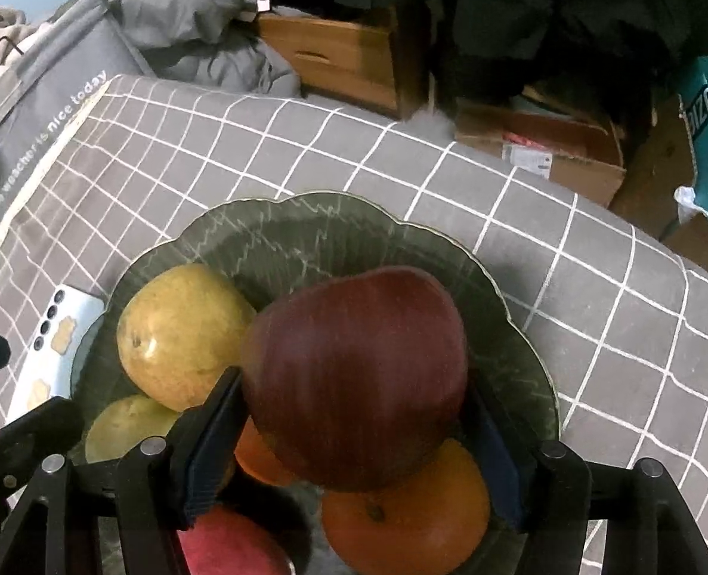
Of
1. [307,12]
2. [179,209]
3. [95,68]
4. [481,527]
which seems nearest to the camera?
[481,527]

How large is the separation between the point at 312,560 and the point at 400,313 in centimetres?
14.4

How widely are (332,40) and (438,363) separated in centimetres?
68.6

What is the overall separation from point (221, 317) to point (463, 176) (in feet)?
0.480

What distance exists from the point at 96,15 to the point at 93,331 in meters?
0.392

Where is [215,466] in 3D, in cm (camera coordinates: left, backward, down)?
(3.5, -8.1, 4.6)

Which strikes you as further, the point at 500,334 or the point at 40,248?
the point at 40,248

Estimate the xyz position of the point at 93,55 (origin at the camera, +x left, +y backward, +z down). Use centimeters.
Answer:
(31.6, -29.5, -28.0)

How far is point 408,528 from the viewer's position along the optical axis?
102 mm

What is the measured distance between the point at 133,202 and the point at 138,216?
0.059 ft

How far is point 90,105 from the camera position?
1.020 feet

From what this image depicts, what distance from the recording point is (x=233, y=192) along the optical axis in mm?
236

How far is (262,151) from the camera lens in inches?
9.25

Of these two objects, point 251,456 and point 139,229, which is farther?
point 139,229

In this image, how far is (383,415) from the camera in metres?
0.082

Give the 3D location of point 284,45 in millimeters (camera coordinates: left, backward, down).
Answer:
(147, -651, -513)

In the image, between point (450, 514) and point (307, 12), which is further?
point (307, 12)

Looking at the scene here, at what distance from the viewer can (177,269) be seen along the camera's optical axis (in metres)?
0.157

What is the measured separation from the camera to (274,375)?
8.6 centimetres

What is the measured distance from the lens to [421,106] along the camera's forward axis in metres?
0.700

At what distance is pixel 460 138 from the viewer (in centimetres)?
51.6

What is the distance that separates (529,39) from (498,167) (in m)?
0.237

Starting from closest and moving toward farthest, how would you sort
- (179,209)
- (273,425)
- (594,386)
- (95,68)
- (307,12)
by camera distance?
(273,425), (594,386), (179,209), (95,68), (307,12)
